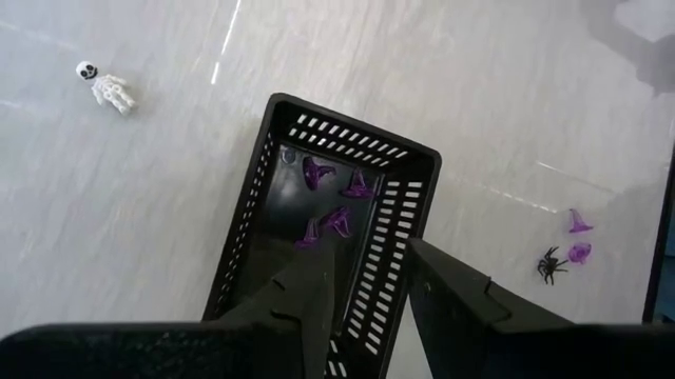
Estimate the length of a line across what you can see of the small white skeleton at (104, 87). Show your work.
True size ≈ 1.8 cm
Opposite edges: (98, 101), (111, 75)
Size in pixels = √((111 − 98)² + (101 − 75)²) = 29 px
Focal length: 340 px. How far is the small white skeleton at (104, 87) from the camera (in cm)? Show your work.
Distance = focal length × true size ÷ size in pixels = 340 × 1.8 ÷ 29 = 21.1 cm
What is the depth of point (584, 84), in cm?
32.3
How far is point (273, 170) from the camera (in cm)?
23.5
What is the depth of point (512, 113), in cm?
29.8
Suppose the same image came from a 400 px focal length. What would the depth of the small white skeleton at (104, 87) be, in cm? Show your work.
Distance = focal length × true size ÷ size in pixels = 400 × 1.8 ÷ 29 = 24.8 cm
